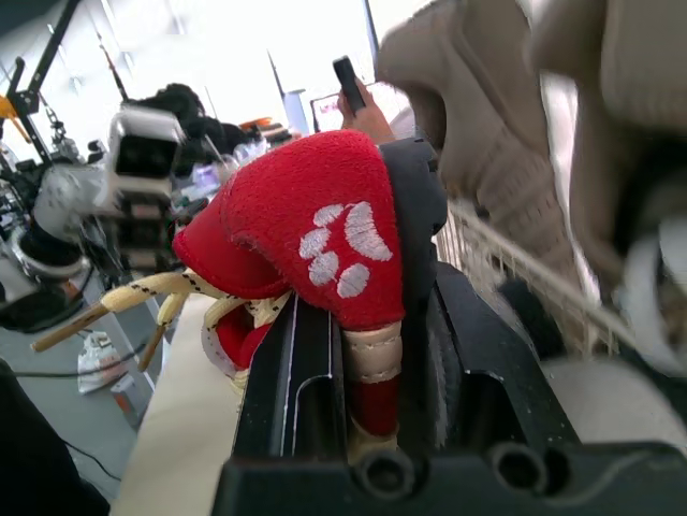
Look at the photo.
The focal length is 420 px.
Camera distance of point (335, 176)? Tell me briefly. Looking through the camera, point (335, 176) is about 69 millimetres away.
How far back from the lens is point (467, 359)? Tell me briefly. Point (467, 359) sits 63 millimetres from the camera.
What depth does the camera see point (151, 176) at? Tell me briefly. Relative to the camera, point (151, 176) sits at a depth of 312 millimetres.
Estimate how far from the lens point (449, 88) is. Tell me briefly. Point (449, 88) is at a depth of 206 millimetres.
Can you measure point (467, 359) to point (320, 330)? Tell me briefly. The distance separating point (467, 359) and point (320, 330) is roughly 23 millimetres.
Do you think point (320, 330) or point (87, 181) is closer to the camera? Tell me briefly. Of the two, point (320, 330) and point (87, 181), the one nearest the camera is point (320, 330).
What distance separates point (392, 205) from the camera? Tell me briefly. From the lens, point (392, 205) is about 69 millimetres away.
